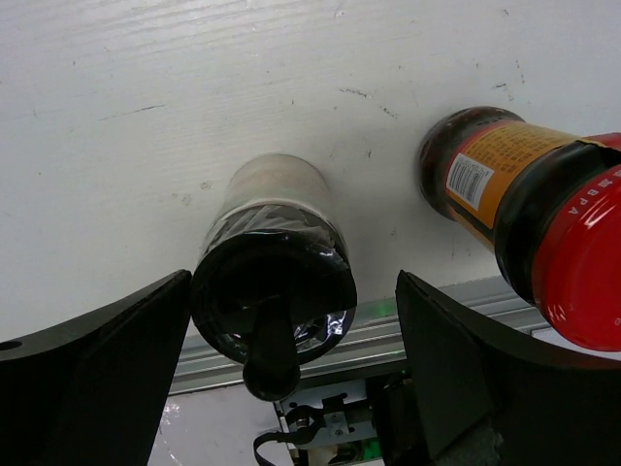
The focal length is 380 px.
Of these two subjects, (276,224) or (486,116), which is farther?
(486,116)

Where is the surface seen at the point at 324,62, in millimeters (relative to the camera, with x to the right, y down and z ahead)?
(7, -95, 205)

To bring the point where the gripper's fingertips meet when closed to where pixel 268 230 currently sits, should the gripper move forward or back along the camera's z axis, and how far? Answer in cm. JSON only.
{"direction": "back", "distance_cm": 2.2}

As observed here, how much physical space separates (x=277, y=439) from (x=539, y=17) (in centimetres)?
33.9

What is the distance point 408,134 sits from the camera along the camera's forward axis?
0.224 meters

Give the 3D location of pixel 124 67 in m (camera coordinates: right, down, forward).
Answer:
(-0.099, -0.091, 0.199)

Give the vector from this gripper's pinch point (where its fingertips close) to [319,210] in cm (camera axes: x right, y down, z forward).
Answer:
(1.0, -2.8, 0.6)

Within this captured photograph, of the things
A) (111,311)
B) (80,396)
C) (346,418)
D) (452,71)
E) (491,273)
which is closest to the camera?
(80,396)

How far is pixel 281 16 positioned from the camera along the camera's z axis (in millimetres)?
194

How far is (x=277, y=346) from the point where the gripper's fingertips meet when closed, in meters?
0.043

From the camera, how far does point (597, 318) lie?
0.377ft

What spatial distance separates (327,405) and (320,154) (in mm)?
201

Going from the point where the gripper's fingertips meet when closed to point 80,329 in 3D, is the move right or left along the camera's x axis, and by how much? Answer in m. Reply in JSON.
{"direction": "left", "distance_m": 0.048}

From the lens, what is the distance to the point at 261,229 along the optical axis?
0.128 metres

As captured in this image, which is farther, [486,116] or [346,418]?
[346,418]

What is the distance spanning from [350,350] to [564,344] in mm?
167

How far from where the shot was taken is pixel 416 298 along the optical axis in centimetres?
12.5

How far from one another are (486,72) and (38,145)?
0.257m

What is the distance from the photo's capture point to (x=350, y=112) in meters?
0.217

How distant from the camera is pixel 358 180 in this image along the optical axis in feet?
0.767

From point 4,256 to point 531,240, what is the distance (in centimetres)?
29.1

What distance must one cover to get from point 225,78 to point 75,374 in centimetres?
17.2

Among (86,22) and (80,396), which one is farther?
(86,22)

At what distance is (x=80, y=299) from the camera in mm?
256

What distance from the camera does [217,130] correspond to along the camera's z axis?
0.216 meters

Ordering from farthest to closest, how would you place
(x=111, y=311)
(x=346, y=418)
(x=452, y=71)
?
1. (x=346, y=418)
2. (x=452, y=71)
3. (x=111, y=311)

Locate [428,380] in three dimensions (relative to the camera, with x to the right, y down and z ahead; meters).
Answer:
(0.035, 0.042, 0.112)
